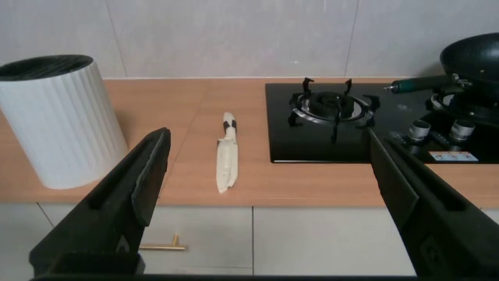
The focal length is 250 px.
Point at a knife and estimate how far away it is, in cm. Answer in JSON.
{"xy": [226, 156], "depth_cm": 51.4}
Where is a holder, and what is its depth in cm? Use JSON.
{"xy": [58, 120], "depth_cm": 38.9}
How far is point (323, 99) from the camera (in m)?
0.701
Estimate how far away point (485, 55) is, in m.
0.746
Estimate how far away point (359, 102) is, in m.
0.706
